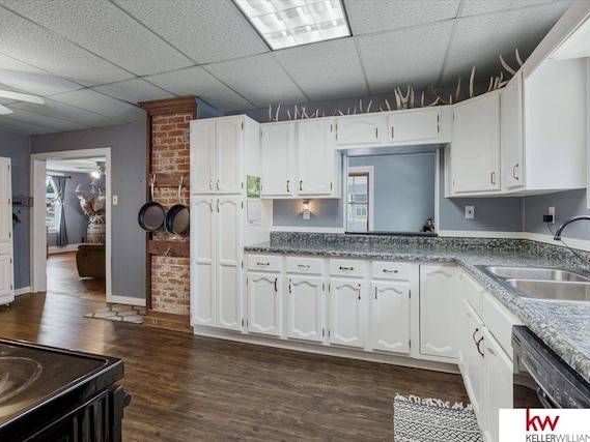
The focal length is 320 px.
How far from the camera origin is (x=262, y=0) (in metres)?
1.86

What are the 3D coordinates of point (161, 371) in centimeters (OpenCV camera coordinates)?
(-106, 119, 252)

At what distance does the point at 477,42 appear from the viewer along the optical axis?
226cm

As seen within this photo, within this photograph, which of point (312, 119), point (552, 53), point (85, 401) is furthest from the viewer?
point (312, 119)

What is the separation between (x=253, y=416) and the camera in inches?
77.6

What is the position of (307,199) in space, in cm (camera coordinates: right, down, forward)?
(13, -23, 336)

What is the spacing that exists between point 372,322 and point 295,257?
0.85 meters

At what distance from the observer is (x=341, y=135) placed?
2983mm

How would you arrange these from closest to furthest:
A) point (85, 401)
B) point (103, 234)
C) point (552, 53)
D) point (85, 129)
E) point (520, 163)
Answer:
point (85, 401) → point (552, 53) → point (520, 163) → point (85, 129) → point (103, 234)

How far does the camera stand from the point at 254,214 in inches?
127

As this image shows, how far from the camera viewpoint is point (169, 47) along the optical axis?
2.33 metres

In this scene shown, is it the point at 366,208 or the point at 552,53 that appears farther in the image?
the point at 366,208

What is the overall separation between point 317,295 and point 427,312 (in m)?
0.89

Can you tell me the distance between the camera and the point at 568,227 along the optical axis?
2117mm

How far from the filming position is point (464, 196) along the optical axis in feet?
8.85

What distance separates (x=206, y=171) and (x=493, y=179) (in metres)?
2.51

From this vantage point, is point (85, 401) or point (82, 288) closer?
point (85, 401)

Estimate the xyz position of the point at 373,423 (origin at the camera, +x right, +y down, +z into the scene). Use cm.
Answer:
(47, 121, 190)

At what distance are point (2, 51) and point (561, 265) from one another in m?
4.20

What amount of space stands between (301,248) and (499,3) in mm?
2157

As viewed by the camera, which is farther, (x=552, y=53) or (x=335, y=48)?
(x=335, y=48)

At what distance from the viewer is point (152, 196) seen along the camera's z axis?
3622mm

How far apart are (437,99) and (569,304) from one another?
2.16m
